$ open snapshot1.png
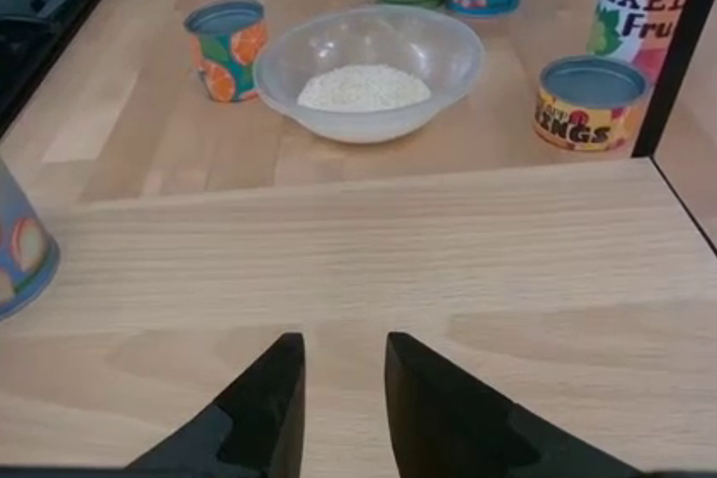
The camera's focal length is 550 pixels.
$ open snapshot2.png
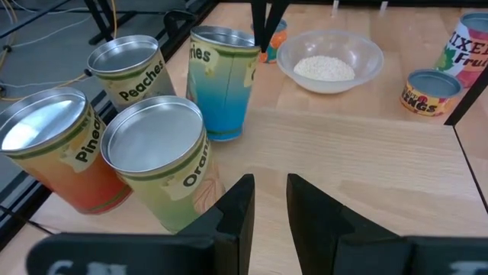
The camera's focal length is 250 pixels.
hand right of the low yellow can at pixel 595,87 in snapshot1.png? no
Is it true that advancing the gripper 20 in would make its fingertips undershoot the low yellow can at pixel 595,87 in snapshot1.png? no
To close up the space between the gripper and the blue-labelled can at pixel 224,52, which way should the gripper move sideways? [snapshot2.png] left
